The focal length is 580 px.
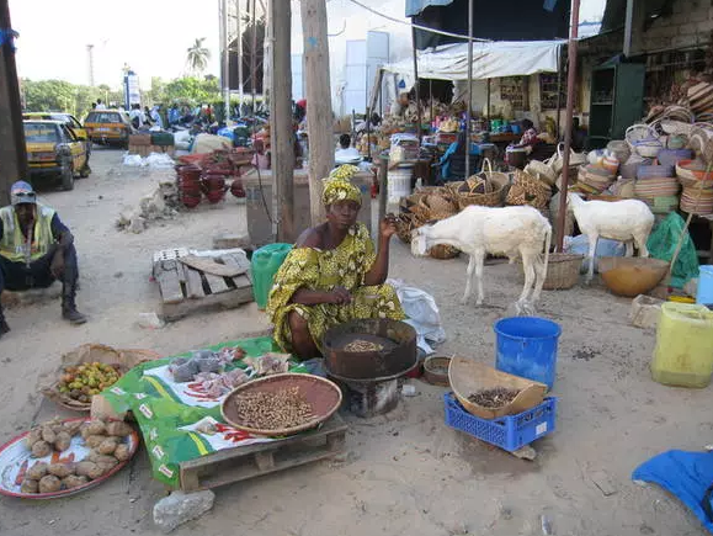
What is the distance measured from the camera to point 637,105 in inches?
364

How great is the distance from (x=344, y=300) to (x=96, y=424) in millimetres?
1650

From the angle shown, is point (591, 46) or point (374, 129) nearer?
point (591, 46)

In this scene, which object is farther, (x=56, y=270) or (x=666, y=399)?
(x=56, y=270)

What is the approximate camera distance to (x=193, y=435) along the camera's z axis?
308 centimetres

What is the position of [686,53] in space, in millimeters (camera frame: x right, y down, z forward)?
(5140, -3337, 9050)

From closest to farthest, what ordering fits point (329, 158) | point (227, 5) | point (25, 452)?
1. point (25, 452)
2. point (329, 158)
3. point (227, 5)

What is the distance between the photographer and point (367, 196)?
8.08m

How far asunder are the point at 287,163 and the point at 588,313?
11.5ft

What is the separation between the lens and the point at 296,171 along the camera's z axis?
8.17 m

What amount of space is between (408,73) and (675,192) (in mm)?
9820

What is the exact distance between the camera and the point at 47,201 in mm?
13016

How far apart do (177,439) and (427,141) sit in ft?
36.9

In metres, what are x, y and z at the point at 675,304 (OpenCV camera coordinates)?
(2.27, 0.26, 4.13)

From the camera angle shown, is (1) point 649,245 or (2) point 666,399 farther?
(1) point 649,245

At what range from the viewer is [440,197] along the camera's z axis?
26.8ft

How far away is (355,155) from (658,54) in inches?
241

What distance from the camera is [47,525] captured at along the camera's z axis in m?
2.90

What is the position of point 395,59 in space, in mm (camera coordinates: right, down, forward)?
(1756, -9249, 26019)

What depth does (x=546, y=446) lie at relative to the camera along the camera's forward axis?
3.42m

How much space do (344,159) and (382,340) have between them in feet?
28.7

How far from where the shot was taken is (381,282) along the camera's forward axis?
4.29m

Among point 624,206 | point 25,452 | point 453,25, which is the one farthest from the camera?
point 453,25
